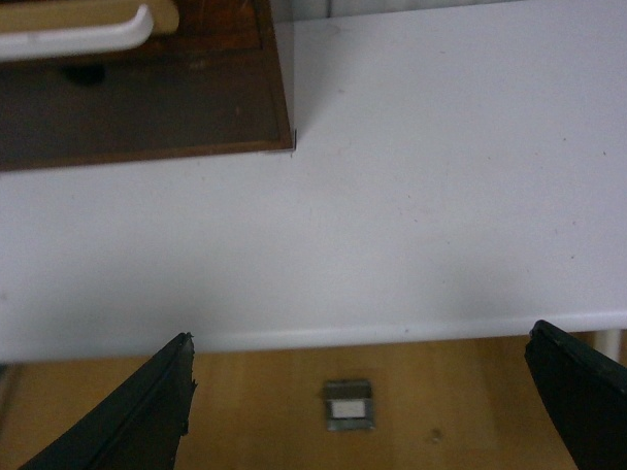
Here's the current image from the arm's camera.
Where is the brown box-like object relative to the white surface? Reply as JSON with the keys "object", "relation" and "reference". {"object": "brown box-like object", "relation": "on", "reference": "white surface"}
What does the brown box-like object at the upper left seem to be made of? Most likely wood
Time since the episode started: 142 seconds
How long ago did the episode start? The episode started 142 seconds ago.
quick check: the point at (480, 77) or the point at (40, 17) closer to cam? Use a full sentence. Between the point at (480, 77) and the point at (40, 17), the one that comes first in depth is the point at (40, 17).
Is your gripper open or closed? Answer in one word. Open
Okay, the spot at (68, 38) versus the point at (95, 411): which one's closer to the camera? Use a full sentence. Comparing how far the spot at (68, 38) and the point at (95, 411) are from the camera, the nearer is the point at (95, 411).
